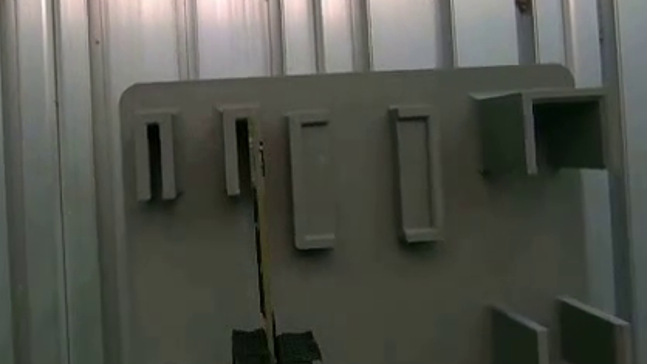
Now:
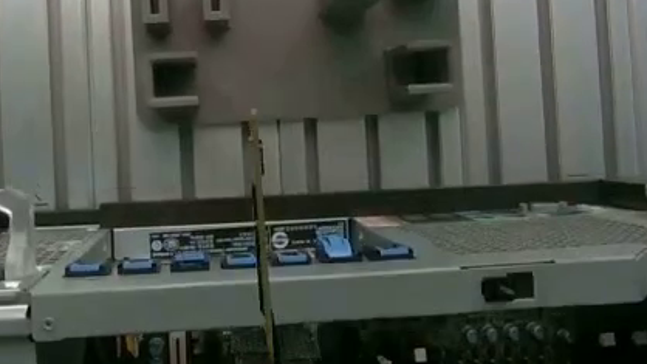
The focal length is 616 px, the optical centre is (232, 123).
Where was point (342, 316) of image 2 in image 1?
out of view
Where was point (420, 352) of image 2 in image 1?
out of view
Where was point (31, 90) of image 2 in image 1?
out of view
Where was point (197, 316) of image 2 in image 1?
out of view
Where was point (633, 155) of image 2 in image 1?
out of view
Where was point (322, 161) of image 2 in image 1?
out of view
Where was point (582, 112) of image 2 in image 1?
out of view
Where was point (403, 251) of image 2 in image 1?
out of view
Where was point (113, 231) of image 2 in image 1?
out of view
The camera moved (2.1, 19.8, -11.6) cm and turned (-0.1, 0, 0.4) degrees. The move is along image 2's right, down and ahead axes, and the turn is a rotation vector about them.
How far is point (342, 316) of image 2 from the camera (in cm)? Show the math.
Match in image 1: out of view, so can't triangulate
Estimated depth ≈ 21.9 cm
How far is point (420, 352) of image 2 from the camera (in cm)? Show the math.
Match in image 1: out of view, so can't triangulate
Estimated depth ≈ 35.3 cm
